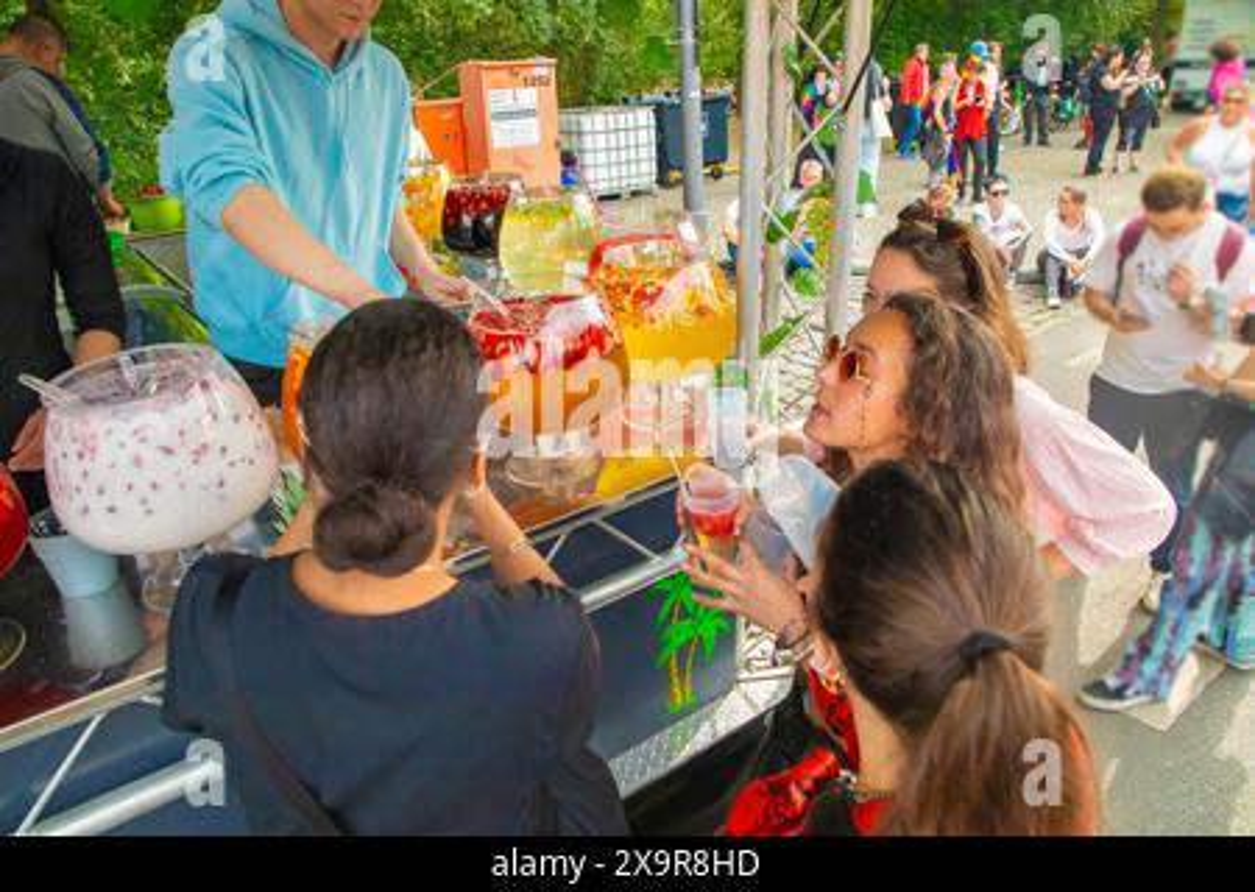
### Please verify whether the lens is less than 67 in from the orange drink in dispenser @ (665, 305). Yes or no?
no

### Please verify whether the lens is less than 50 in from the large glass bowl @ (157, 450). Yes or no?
no

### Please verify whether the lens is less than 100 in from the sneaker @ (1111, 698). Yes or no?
no

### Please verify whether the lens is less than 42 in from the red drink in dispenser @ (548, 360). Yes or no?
no

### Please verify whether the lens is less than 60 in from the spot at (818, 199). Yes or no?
no

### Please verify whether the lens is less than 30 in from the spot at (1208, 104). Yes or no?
no

